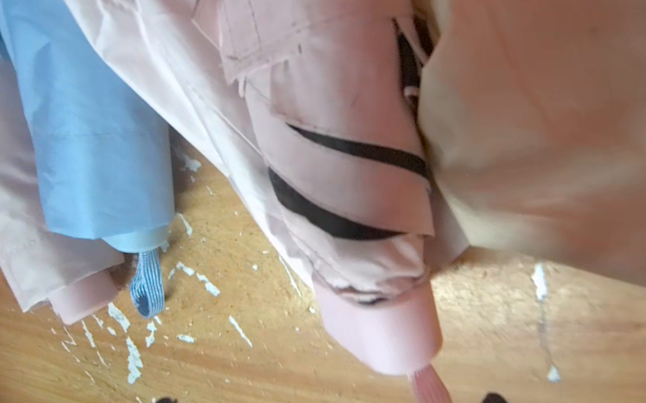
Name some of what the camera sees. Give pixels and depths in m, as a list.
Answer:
- bare pink umbrella (328, 119): 0.102 m

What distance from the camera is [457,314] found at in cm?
15.3

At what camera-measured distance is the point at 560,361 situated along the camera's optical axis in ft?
0.457

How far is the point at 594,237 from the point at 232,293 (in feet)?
0.540

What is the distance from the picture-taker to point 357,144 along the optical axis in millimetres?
103

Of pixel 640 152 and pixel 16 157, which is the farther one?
pixel 16 157

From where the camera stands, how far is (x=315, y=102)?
0.103 m

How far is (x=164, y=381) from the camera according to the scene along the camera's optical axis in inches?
10.57

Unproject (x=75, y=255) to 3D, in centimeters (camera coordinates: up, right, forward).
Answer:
(-2.6, -12.8, 21.1)

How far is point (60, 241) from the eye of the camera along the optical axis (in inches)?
8.24

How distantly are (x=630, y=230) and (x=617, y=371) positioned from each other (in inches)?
2.20

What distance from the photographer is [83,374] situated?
324mm

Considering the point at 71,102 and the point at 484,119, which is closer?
the point at 484,119

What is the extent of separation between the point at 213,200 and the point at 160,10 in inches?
3.55

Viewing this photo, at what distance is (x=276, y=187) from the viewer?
5.19 inches

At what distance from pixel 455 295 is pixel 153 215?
0.433 feet

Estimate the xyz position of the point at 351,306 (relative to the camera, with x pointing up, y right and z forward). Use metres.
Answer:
(-0.030, 0.009, 0.126)

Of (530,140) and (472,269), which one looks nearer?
(530,140)
